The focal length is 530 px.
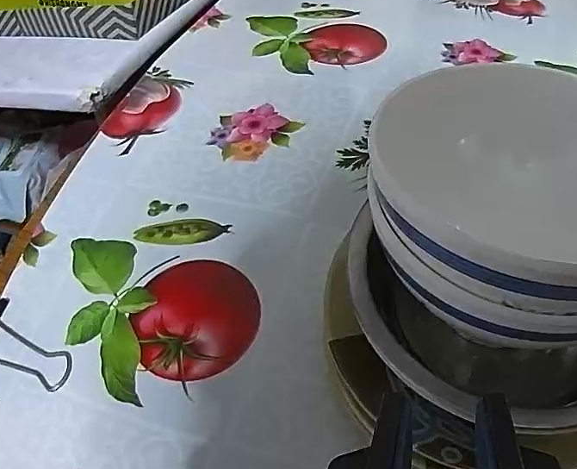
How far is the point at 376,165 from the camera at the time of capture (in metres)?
0.146

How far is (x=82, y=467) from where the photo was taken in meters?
0.210

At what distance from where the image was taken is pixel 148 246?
0.937 feet

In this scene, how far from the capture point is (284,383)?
225mm

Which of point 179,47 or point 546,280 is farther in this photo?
point 179,47

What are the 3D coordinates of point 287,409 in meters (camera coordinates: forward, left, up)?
(0.217, 0.003, -0.073)

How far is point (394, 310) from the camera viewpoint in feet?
0.588

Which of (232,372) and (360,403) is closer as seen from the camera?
(360,403)

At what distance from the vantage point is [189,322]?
252 mm

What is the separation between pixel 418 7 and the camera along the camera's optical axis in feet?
1.433

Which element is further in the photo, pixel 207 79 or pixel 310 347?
pixel 207 79

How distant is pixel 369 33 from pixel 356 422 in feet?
1.033

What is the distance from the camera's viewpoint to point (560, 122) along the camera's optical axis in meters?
0.170

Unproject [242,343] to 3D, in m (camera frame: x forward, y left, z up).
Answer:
(0.240, 0.022, -0.049)

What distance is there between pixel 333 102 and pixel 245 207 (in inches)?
4.14

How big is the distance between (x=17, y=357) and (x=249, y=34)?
0.303 meters

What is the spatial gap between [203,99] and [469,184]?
26.8cm

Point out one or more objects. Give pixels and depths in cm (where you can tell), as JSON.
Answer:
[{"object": "binder clip", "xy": [28, 361], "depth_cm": 24.9}, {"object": "blue band", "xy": [516, 283]}, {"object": "steel bowl", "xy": [528, 361], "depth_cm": 15.7}]
